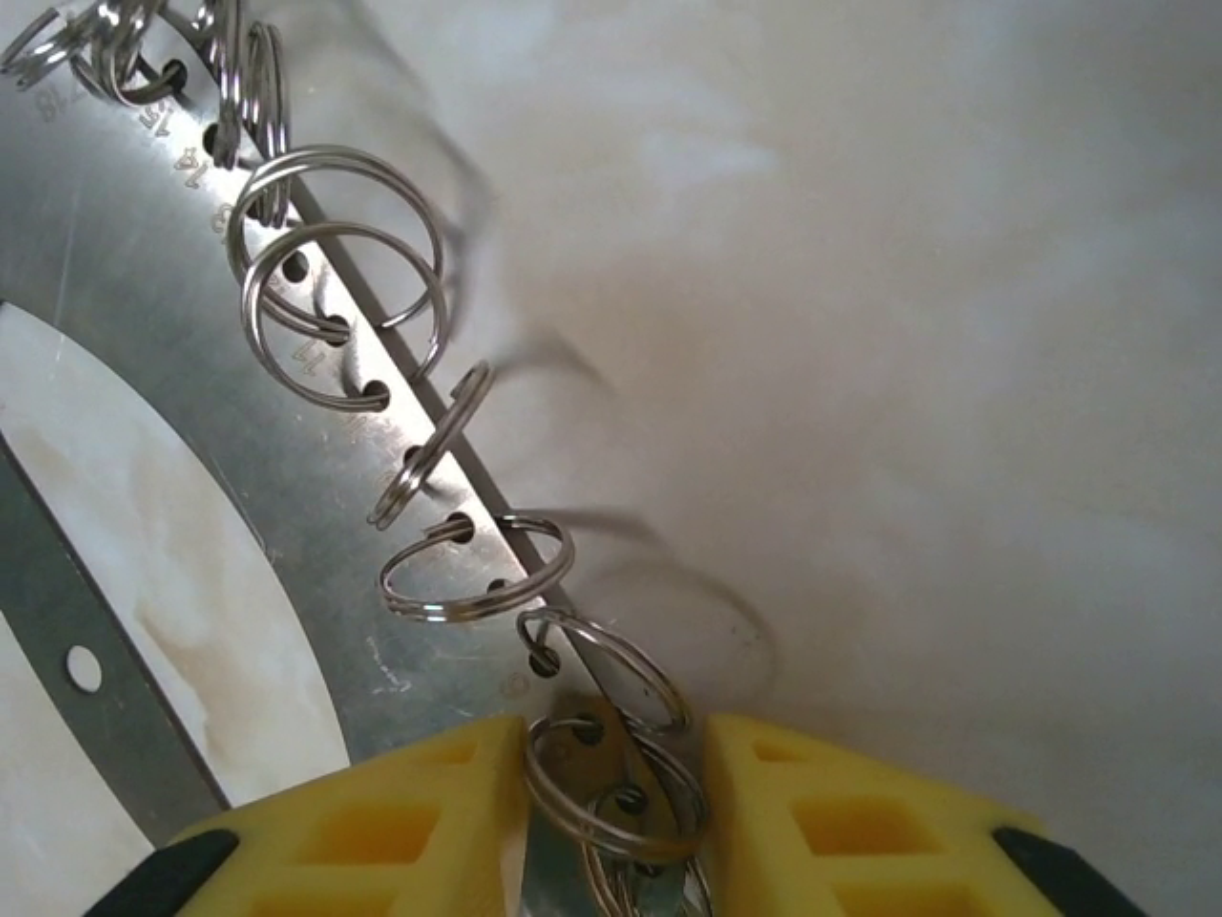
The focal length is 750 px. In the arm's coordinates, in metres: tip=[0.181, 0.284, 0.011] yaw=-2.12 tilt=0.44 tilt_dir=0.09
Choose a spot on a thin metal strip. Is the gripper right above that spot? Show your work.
Thin metal strip: pixel (52, 606)
Spot straight below the gripper: (619, 745)
Error right in the picture ~ -0.093 m
Error up in the picture ~ 0.011 m
Picture right, in the arm's axes = (cos(yaw), sin(yaw)) = (cos(-2.12), sin(-2.12)) = (-0.522, -0.853)
Picture up, in the arm's axes = (-sin(yaw), cos(yaw)) = (0.853, -0.522)
Move = error right * picture right + error up * picture up = -0.093 * (-0.522, -0.853) + 0.011 * (0.853, -0.522) = (0.058, 0.074) m
Target = tip + move = (0.181, 0.284) + (0.058, 0.074) = (0.239, 0.358) m
Distance to move = sqrt(0.058**2 + 0.074**2) = 0.094 m
Lined up (within 0.02 m)? 0.094 >= 0.02, so no
